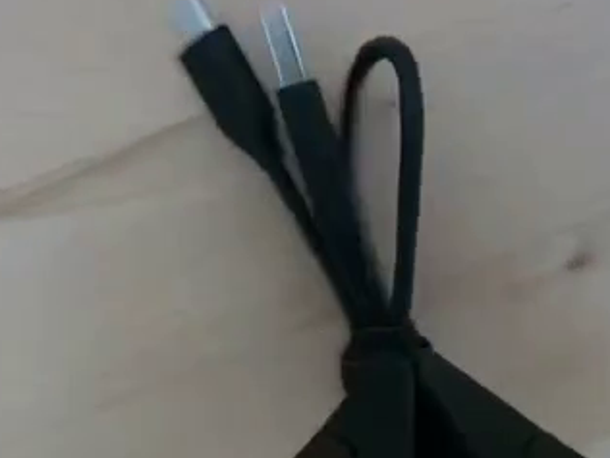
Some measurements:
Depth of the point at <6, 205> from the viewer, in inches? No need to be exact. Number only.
5
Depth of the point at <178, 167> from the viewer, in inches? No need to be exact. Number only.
5
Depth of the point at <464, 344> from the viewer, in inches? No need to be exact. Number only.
5
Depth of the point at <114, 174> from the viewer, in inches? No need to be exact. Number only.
5
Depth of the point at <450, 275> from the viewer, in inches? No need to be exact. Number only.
5
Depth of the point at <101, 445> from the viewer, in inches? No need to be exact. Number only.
5
